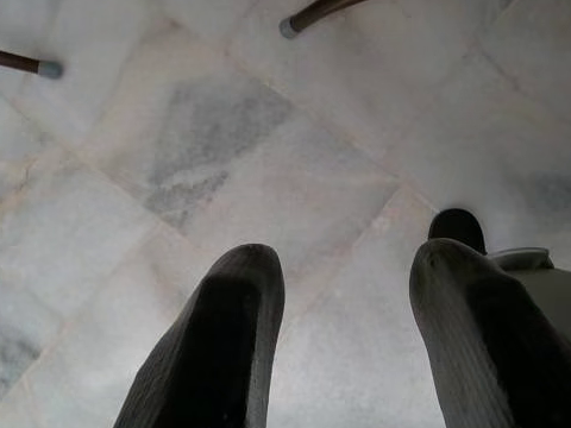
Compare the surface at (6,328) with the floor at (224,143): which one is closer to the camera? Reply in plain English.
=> Between the floor at (224,143) and the surface at (6,328), the nearer to the camera turns out to be the floor at (224,143).
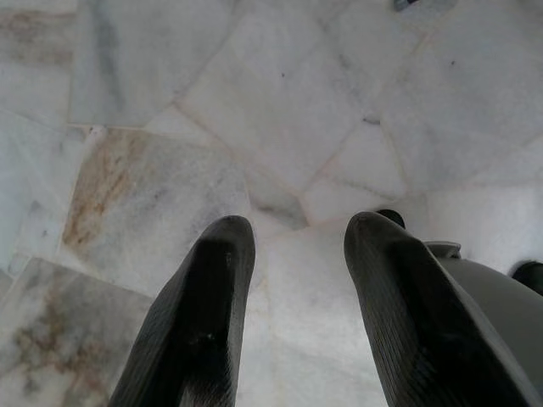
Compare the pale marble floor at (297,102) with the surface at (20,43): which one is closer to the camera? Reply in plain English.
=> Between the surface at (20,43) and the pale marble floor at (297,102), the nearer to the camera turns out to be the pale marble floor at (297,102).
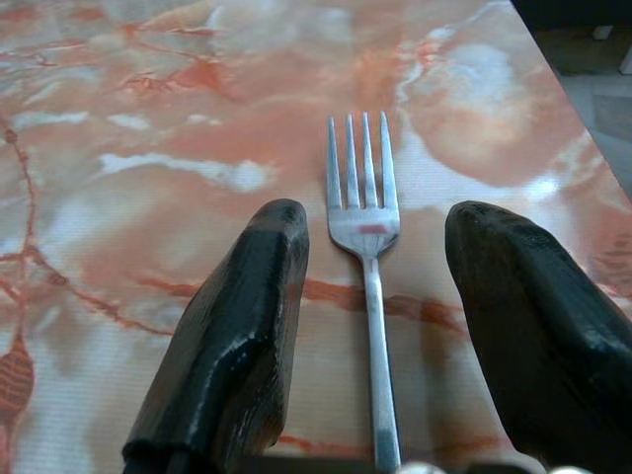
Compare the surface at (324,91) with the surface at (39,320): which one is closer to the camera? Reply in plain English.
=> Between the surface at (39,320) and the surface at (324,91), the nearer to the camera turns out to be the surface at (39,320).
